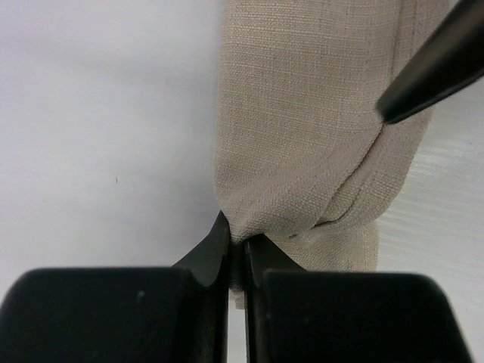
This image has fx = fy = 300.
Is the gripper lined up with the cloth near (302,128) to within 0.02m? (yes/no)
No.
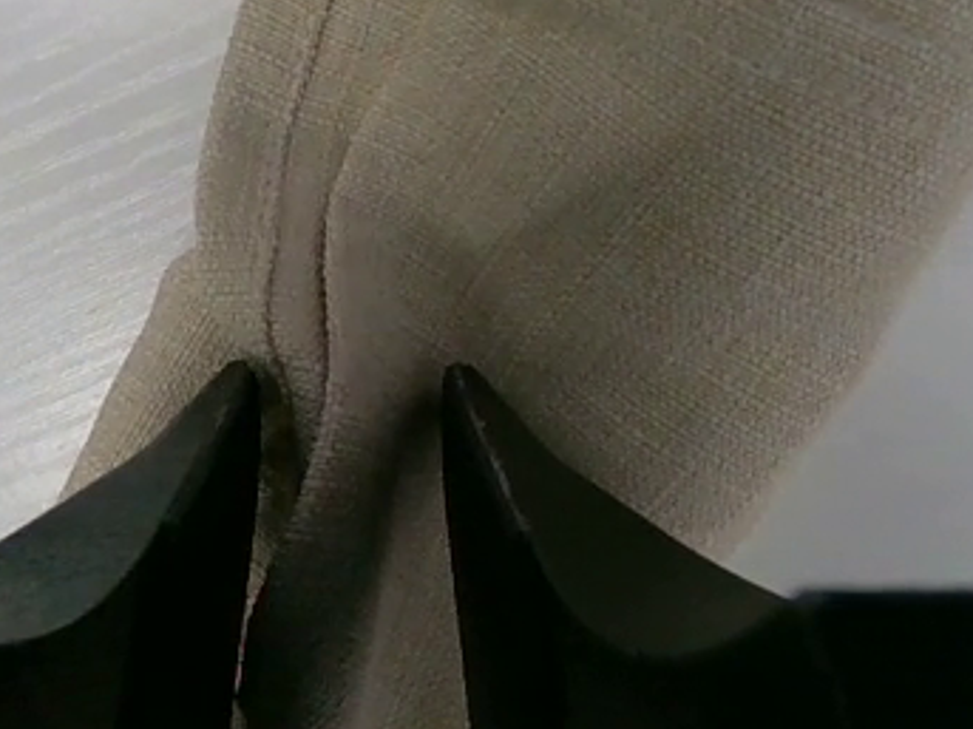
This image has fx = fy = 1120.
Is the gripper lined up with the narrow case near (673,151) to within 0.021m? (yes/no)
No.
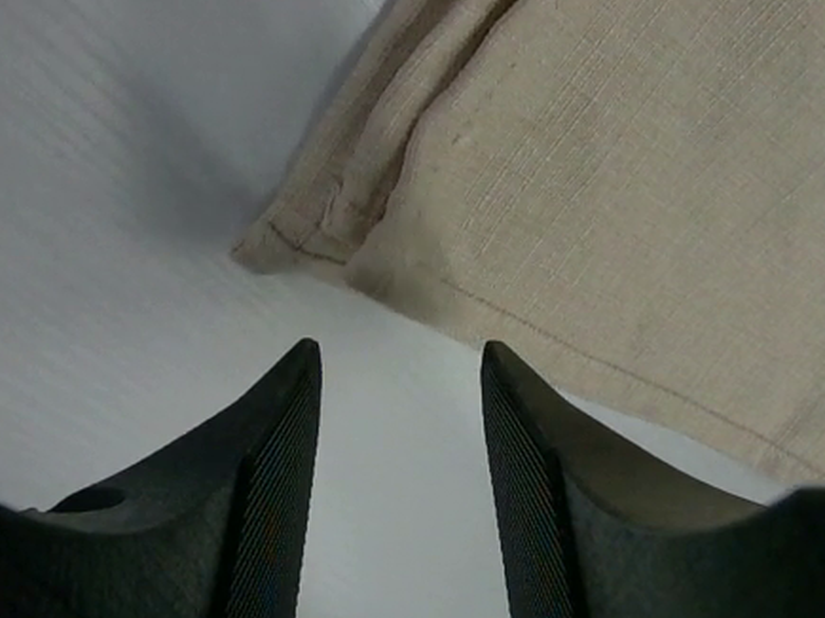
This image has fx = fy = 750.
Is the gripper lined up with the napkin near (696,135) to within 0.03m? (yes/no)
No.
